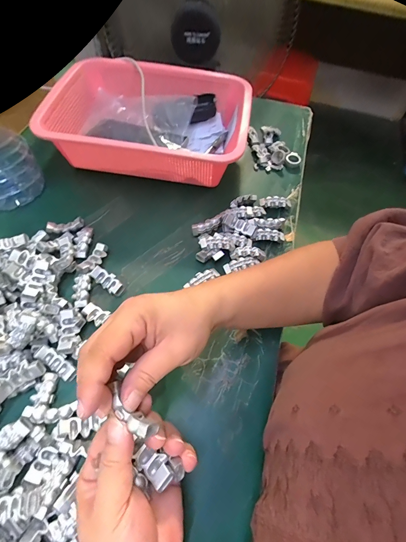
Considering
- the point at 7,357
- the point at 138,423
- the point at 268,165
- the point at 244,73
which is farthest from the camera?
the point at 244,73

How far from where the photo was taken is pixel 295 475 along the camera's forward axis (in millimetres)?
181

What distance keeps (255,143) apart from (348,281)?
1.091 feet

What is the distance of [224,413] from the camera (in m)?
0.29

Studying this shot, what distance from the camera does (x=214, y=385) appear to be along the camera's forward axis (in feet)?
1.00

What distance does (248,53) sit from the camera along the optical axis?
2.005ft

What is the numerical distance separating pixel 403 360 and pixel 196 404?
19.7 centimetres

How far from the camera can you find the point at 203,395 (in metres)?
0.30

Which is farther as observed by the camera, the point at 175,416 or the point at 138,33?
the point at 138,33

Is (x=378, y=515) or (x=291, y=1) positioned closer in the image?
(x=378, y=515)

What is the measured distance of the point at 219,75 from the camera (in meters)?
0.47

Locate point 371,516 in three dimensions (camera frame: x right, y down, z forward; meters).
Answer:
(0.087, 0.127, 0.146)

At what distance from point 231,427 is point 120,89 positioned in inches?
22.09

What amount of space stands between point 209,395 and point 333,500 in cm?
15.4

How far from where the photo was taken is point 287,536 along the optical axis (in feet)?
0.54

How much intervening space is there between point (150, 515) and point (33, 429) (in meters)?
0.14

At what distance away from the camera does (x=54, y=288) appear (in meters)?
0.33

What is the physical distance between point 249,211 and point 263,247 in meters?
0.06

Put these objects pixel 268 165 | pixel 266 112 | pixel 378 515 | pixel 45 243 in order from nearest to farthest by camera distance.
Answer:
pixel 378 515
pixel 45 243
pixel 268 165
pixel 266 112

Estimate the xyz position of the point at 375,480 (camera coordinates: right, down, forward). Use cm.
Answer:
(9.2, 11.2, 15.0)

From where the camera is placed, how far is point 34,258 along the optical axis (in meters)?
0.35

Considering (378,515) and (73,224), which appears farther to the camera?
(73,224)

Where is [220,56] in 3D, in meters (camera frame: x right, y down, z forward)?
(0.041, -0.502, 0.660)
